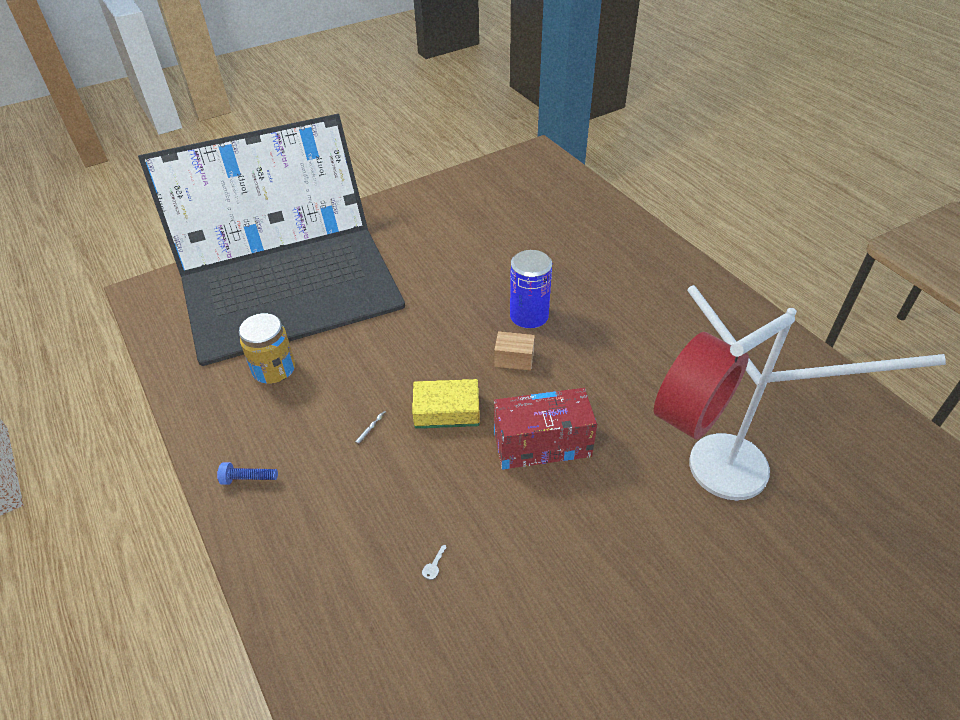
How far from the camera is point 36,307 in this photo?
2566 millimetres

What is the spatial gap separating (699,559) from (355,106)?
315.9 cm

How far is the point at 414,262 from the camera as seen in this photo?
133.9cm

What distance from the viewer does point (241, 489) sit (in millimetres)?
1002

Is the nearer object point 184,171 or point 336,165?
point 184,171

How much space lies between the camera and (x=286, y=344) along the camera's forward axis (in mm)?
1108

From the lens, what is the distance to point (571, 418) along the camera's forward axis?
3.218 feet

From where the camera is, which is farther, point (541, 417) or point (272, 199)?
point (272, 199)

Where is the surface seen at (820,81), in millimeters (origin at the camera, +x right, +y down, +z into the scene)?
(1726, -1412, 3638)

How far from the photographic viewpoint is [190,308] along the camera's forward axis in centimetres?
124.4

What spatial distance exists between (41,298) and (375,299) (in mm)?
1951

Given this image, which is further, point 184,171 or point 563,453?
point 184,171

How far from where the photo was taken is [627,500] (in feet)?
3.212

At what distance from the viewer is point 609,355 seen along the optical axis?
116.6cm

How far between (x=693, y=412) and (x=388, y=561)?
1.452ft

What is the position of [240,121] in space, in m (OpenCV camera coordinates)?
(-1.156, -1.151, 3.463)

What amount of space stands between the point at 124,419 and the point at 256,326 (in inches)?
53.82
